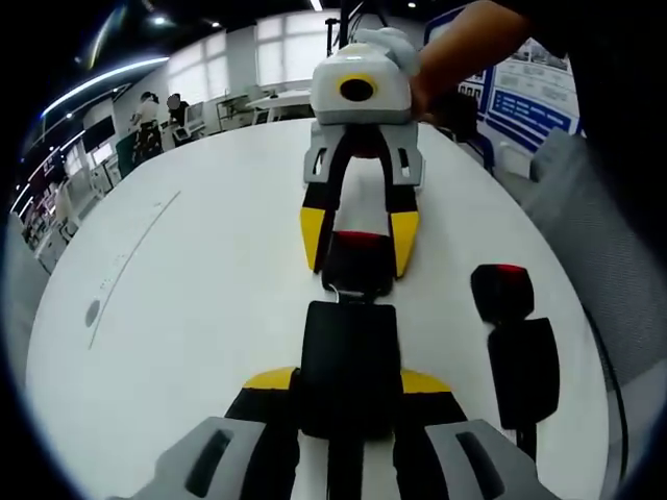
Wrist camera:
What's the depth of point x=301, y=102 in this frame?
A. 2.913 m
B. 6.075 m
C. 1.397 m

C

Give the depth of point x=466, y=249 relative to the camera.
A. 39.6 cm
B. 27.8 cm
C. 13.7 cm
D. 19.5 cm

D

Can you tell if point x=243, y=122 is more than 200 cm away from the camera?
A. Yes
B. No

A

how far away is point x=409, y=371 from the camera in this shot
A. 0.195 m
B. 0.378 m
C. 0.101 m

C

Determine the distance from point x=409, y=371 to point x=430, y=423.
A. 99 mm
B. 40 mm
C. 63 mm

B

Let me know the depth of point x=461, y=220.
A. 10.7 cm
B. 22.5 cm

B

